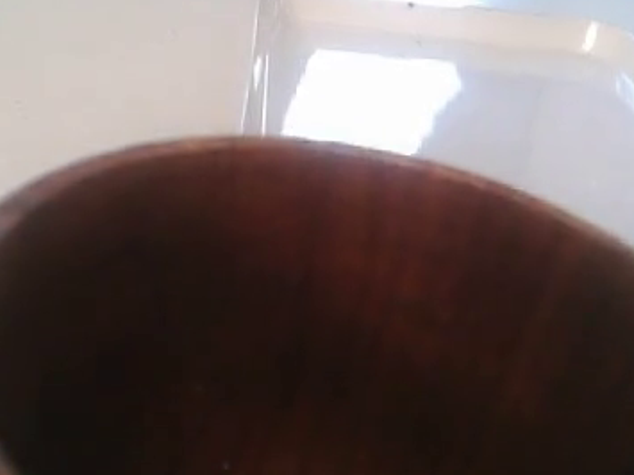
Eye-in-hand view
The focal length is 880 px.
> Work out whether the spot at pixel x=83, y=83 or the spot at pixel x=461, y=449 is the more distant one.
the spot at pixel x=83, y=83
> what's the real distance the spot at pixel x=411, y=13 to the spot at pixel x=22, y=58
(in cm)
roughly 17.9cm
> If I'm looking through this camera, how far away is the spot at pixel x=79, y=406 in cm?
roughly 9.2cm
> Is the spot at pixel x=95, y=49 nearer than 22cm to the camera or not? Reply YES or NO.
NO
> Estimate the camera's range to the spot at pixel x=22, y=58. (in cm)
roughly 33.9cm
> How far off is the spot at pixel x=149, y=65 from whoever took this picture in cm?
roughly 34.8cm
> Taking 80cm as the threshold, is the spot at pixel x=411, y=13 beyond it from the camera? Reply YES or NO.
NO
